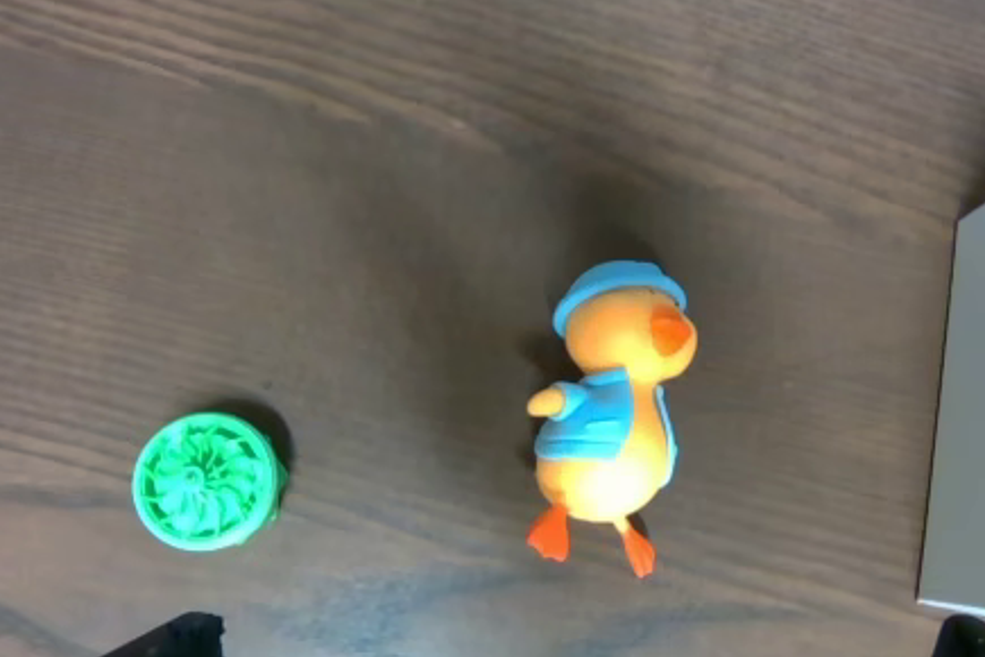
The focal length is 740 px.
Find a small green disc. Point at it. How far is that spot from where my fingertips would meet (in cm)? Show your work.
Where the fingertips would meet: pixel (559, 656), depth ≈ 9.5 cm
Small green disc: pixel (207, 470), depth ≈ 27.6 cm
Ahead = object depth − fingertip depth = 27.6 − 9.5 = 18.1 cm
Right of the fingertips ≈ -13.5 cm
Down from the fingertips ≈ -0.6 cm
Straight-line distance = √(ahead² + right² + down²) = √(18.1² + (-13.5)² + (-0.6)²) = 22.6 cm
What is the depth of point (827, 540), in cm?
32.5
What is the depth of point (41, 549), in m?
0.287
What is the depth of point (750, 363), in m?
0.336
